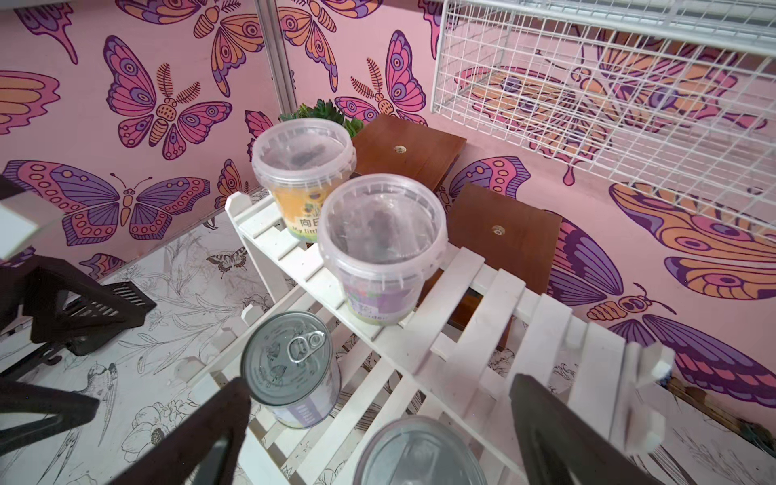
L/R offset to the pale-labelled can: left by 7.6 centimetres
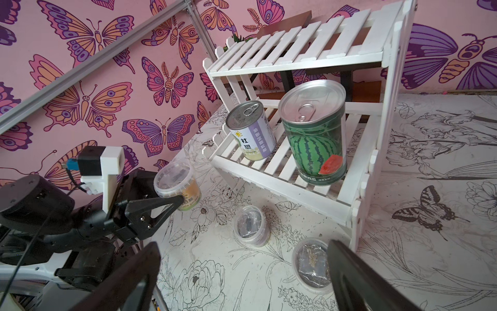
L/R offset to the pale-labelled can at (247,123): right by 0.3 centimetres
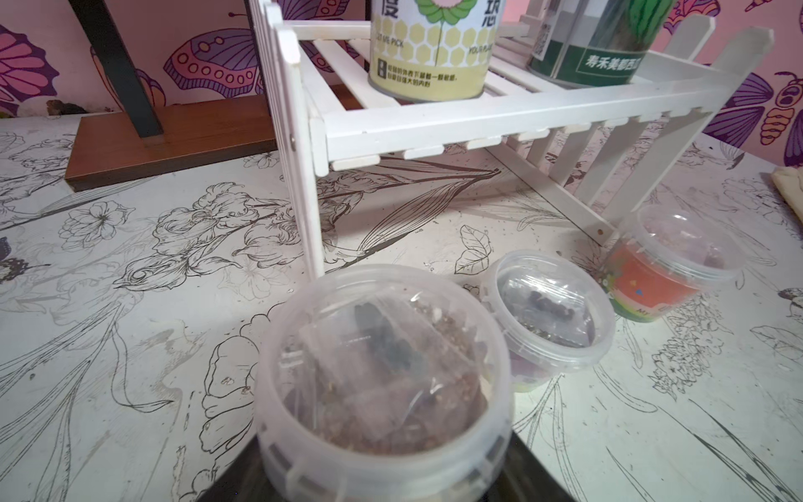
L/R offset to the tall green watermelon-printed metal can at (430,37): right by 2.1 centimetres
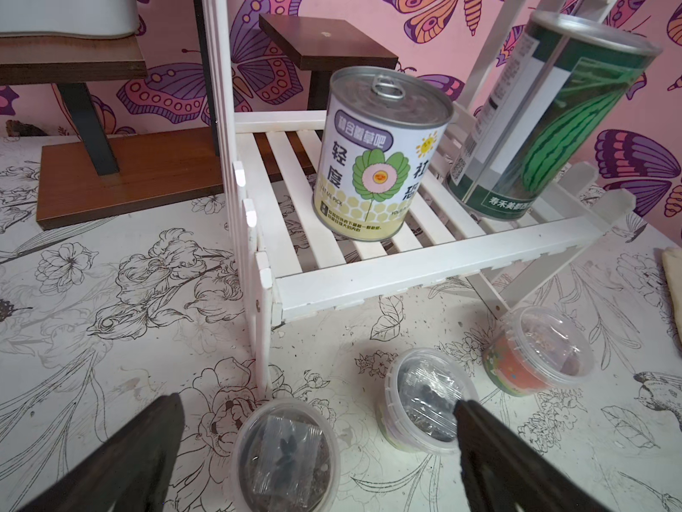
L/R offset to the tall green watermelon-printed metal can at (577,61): right by 15.0 centimetres
